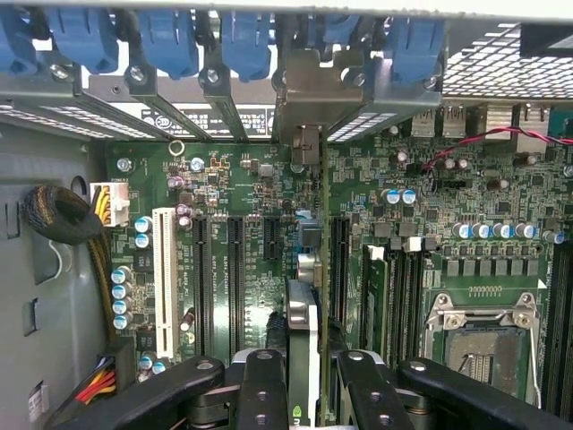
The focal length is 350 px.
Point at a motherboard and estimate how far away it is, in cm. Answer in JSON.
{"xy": [440, 254], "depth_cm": 21.9}
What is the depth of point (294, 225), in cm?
21.2
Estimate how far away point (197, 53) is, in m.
0.090
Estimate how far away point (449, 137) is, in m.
0.196
